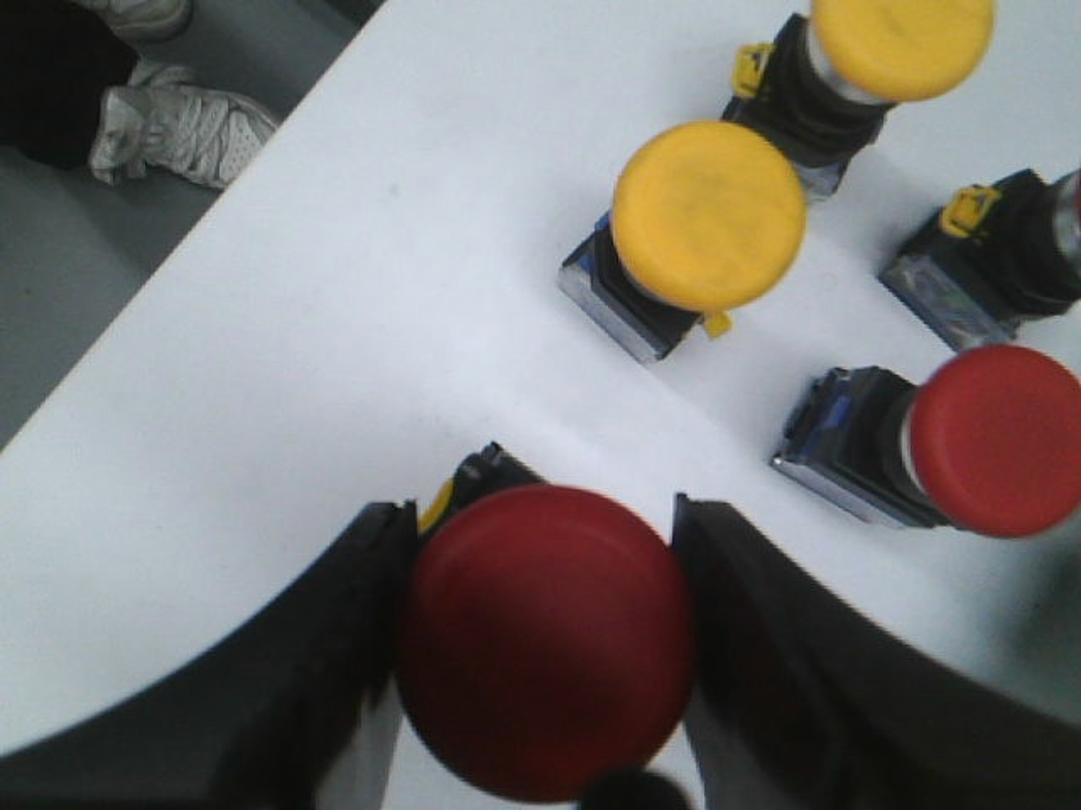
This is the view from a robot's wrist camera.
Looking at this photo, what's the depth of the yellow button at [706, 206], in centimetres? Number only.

16.1

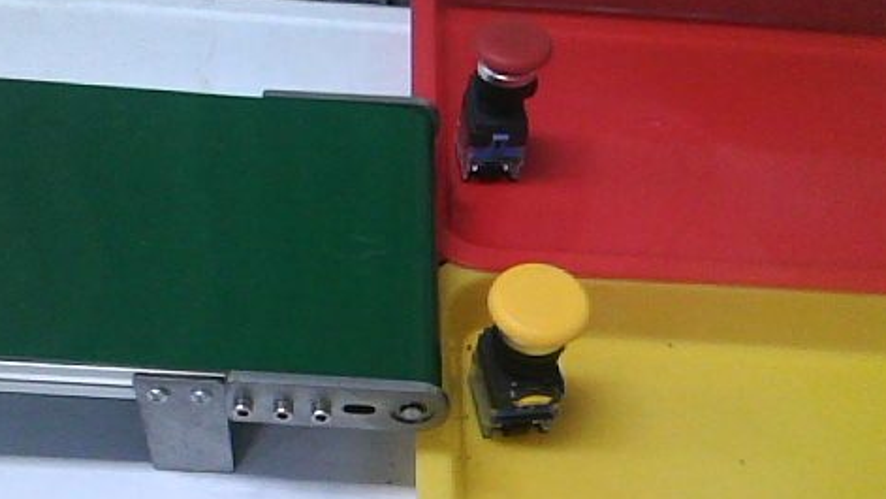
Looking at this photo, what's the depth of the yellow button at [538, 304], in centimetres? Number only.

34.3

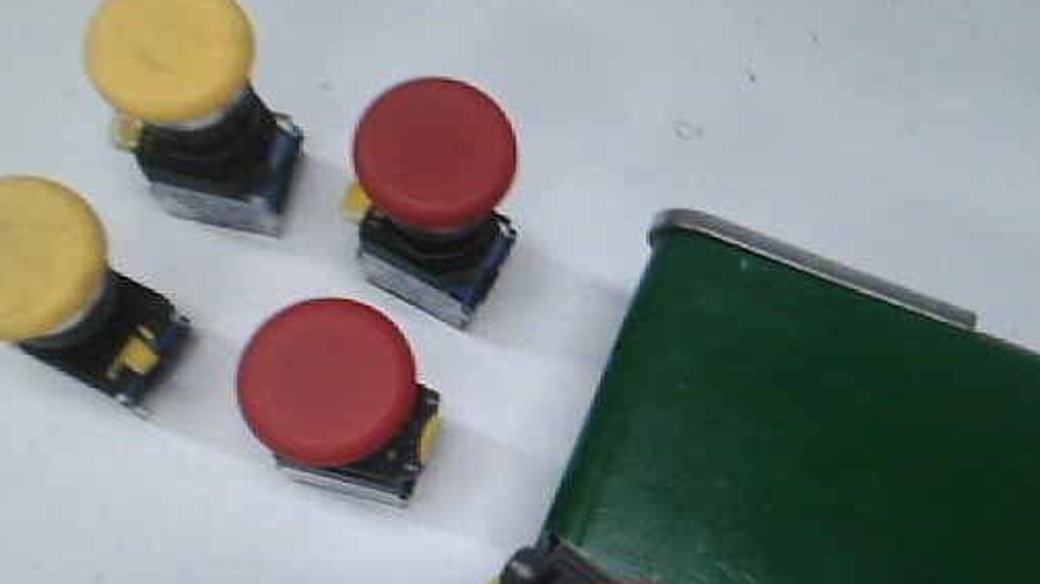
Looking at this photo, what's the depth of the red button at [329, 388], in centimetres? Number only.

21.9

